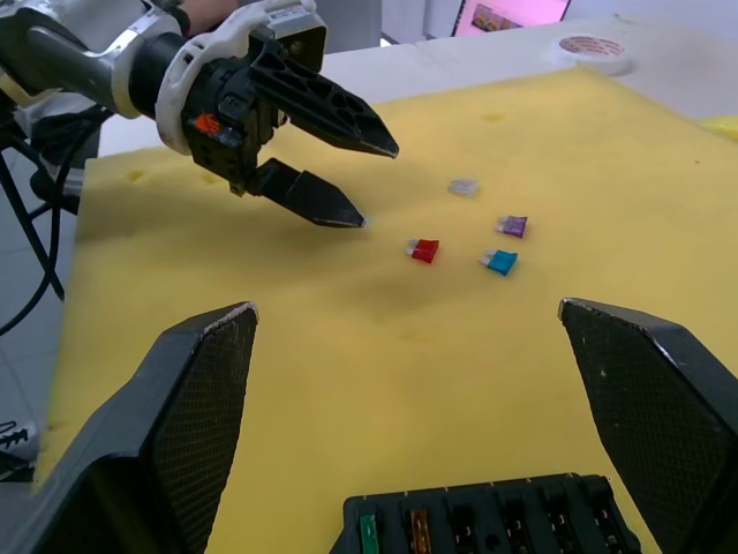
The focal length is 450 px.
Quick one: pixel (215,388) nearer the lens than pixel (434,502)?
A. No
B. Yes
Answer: B. Yes
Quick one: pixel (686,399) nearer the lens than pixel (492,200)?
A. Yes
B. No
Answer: A. Yes
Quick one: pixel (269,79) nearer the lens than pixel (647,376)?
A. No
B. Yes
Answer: A. No
